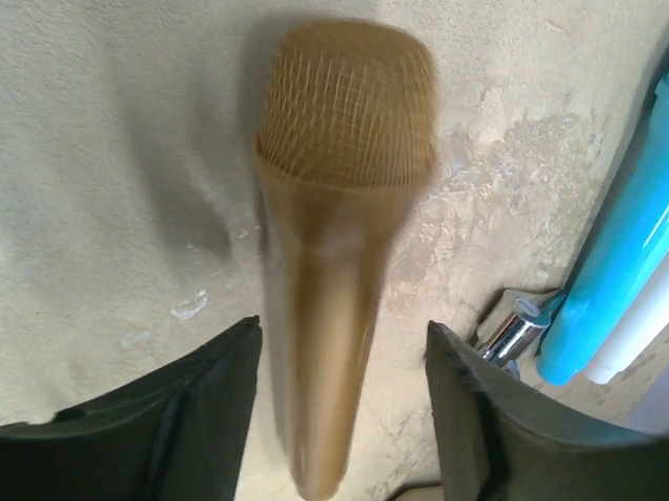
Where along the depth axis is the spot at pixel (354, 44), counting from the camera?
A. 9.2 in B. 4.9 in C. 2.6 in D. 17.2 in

B.

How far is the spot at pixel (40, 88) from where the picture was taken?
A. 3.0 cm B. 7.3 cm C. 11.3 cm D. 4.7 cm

C.

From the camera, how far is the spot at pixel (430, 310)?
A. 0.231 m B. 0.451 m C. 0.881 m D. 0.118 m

A.

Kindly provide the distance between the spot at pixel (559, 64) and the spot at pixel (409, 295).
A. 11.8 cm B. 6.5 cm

A.

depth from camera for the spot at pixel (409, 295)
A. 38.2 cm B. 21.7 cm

B.

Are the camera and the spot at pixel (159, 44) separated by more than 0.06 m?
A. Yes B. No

A.

